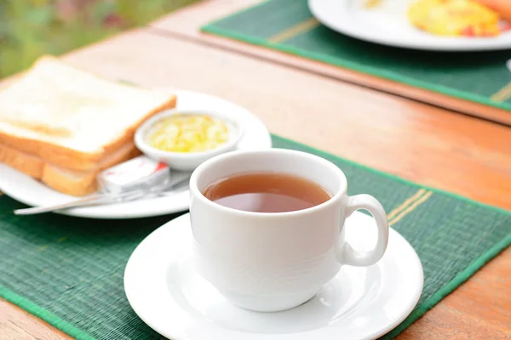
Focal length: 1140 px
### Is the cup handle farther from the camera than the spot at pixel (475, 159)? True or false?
False

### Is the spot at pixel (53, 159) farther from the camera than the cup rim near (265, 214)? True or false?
True

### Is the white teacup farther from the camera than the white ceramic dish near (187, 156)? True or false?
False

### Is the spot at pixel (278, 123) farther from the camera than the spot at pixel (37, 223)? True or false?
True

